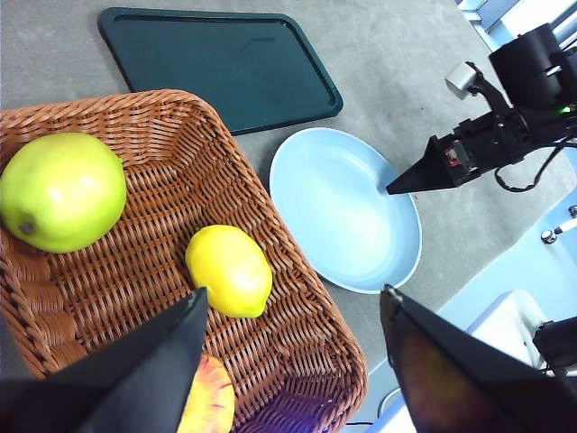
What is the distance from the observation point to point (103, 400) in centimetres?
7.3

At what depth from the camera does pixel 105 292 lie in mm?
297

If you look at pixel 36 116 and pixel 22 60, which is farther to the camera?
pixel 22 60

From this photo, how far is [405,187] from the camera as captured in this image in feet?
1.620

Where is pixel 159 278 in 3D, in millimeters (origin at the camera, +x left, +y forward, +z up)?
(107, 324, -48)

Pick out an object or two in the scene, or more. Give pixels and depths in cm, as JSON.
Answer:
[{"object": "tray", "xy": [216, 64], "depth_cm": 46.8}, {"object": "green apple", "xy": [60, 191], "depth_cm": 24.8}, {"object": "plate", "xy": [379, 262], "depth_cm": 46.5}, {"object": "yellow lemon", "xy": [229, 270], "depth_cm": 29.7}, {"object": "basket", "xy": [297, 298], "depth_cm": 33.6}]

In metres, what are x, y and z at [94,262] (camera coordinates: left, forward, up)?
(0.148, 0.303, -0.034)

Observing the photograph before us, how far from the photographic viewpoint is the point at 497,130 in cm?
40.4

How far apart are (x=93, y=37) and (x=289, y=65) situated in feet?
0.758

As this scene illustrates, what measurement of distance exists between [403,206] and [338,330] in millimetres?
240

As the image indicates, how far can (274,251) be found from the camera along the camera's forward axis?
34.2cm

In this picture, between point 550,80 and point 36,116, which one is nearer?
point 36,116

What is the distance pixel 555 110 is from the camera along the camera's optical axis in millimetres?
374

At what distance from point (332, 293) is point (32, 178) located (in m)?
0.276

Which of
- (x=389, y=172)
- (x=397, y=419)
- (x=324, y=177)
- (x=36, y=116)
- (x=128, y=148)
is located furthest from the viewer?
(x=389, y=172)

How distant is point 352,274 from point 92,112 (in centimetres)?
28.5

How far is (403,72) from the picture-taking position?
679 mm

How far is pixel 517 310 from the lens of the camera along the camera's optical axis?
1.786 ft
